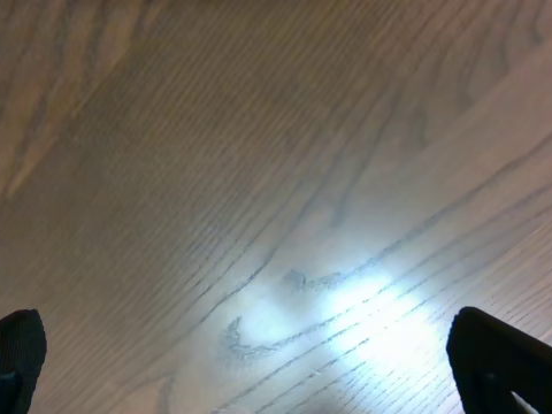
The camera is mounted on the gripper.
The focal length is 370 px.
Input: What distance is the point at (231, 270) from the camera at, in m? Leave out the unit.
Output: 0.271
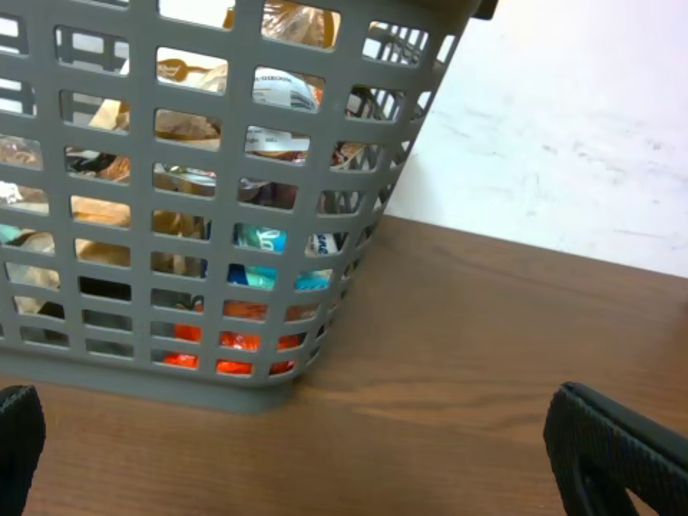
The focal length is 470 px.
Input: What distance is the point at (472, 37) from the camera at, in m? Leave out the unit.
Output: 0.530
